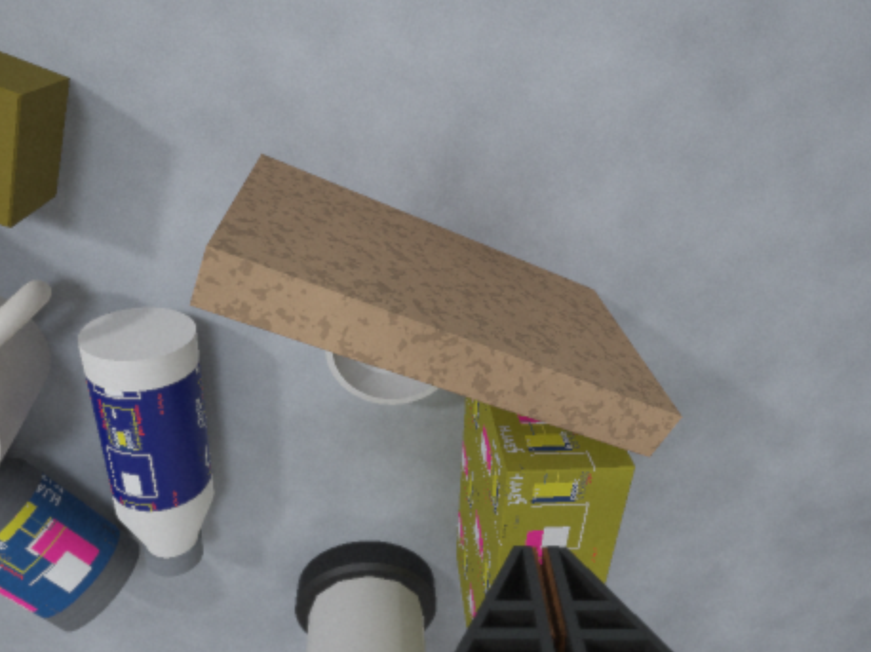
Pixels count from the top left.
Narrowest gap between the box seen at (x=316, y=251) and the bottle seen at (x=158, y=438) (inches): 2.4 in
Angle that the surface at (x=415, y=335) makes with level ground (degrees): 2 deg
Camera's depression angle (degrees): 60 deg
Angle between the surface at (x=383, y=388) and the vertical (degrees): 11 deg
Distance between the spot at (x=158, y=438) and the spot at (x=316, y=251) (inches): 5.2 in
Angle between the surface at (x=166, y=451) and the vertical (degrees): 61 deg
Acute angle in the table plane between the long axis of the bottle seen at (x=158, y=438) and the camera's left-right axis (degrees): 84 deg
